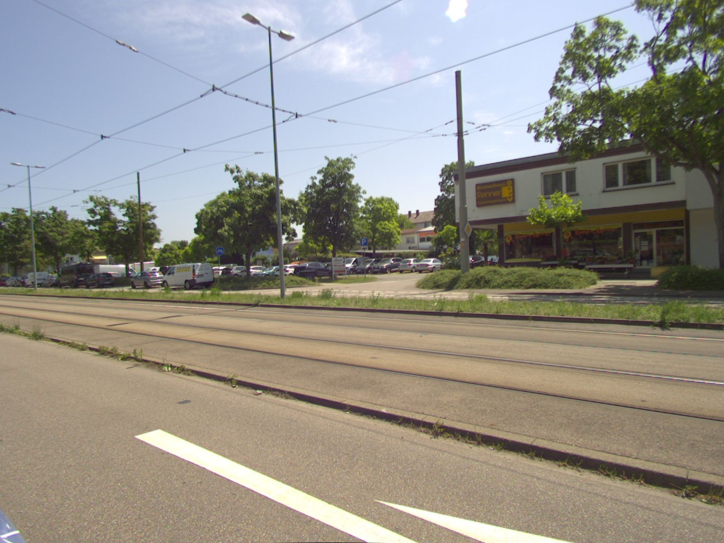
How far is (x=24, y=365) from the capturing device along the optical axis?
7.44 metres

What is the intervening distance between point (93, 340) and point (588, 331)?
10379mm

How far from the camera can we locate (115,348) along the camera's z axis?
29.2 ft

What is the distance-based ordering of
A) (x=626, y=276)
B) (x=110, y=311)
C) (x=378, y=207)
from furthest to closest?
(x=378, y=207), (x=626, y=276), (x=110, y=311)

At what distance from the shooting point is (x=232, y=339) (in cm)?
955

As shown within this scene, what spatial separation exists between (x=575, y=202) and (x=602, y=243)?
7739 mm

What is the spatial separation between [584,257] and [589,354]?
22.8 meters

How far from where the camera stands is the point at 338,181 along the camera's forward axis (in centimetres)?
3528

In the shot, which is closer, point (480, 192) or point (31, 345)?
point (31, 345)

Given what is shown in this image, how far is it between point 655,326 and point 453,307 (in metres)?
4.50

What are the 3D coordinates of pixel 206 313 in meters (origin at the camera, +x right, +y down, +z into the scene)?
(-5.33, 1.41, 15.12)

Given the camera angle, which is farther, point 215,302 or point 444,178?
point 444,178

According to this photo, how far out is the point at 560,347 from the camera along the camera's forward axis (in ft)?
24.3

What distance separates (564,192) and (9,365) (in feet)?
86.9

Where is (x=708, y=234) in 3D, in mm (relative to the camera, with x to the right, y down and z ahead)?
(17478, -1813, 24116)

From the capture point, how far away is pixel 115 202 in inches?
1824

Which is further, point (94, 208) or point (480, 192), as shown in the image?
point (94, 208)

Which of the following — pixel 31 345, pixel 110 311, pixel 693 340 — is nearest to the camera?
pixel 693 340

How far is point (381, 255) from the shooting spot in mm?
76139

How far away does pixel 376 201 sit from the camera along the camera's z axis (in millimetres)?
56690

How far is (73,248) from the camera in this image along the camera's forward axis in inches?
2025

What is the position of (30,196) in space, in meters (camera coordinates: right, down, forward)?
(-26.96, -5.95, 34.99)

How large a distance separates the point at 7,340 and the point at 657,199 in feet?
90.4
